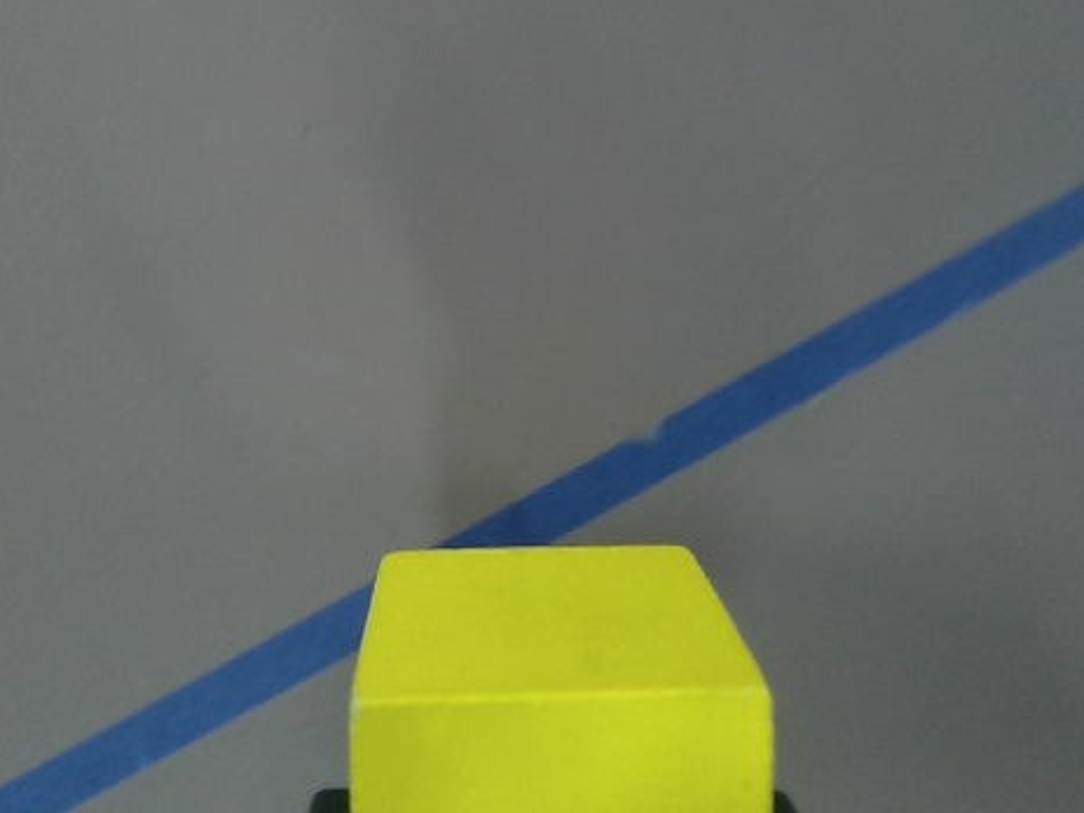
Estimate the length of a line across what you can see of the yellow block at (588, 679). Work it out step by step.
Real span: about 4.8 cm
Opposite edges: (357, 679), (762, 679)
Span in pixels = 762 - 357 = 405 px
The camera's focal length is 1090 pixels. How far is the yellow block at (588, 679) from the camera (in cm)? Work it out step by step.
Depth = focal length * real span / span in pixels = 1090 * 4.8 / 405 = 12.9 cm
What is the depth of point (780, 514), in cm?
19.1
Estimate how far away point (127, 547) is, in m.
0.186
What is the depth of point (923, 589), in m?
0.193
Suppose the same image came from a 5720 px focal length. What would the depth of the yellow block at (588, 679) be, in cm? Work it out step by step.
Depth = focal length * real span / span in pixels = 5720 * 4.8 / 405 = 67.8 cm
